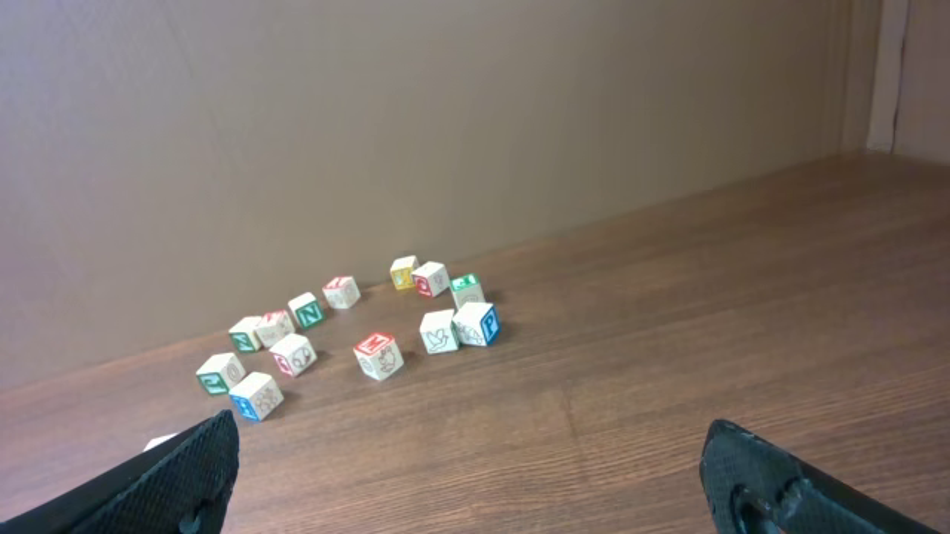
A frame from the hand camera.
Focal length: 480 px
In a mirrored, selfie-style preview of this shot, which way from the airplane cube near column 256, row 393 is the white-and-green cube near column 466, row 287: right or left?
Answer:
Left
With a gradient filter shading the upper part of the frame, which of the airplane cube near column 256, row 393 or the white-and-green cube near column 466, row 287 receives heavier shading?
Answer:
The white-and-green cube
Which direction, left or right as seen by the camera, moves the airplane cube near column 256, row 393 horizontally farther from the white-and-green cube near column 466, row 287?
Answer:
Left
